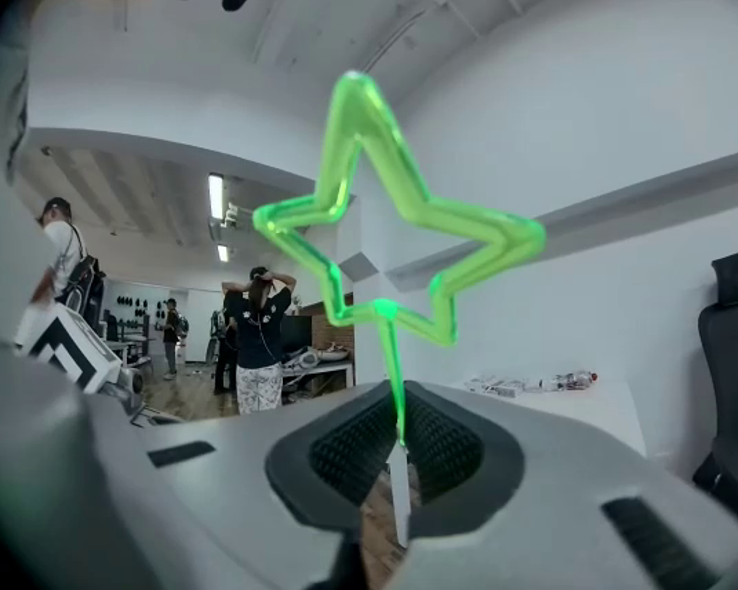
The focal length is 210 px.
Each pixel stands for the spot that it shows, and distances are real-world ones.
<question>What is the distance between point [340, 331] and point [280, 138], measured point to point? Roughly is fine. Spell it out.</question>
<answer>one hundred ninety-eight centimetres</answer>
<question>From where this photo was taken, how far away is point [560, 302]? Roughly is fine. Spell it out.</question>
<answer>sixty-eight centimetres</answer>
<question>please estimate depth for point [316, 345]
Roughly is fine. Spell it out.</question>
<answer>three hundred one centimetres</answer>
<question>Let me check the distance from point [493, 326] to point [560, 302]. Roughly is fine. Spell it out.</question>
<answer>thirty-six centimetres</answer>
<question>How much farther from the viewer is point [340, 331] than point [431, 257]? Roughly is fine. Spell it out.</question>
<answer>one hundred twenty-five centimetres</answer>
